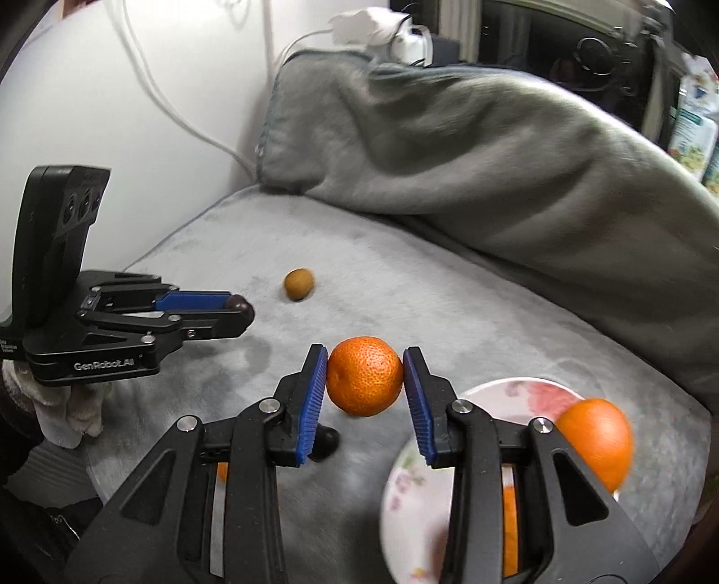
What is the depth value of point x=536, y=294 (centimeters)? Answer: 25.4 cm.
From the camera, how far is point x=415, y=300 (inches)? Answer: 9.9 in.
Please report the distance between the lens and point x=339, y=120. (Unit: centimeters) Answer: 29.8 cm.
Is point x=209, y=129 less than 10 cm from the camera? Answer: No.
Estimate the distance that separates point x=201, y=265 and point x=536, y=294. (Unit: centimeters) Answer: 37.8 cm.
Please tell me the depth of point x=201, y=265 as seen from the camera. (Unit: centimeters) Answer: 28.6 cm.
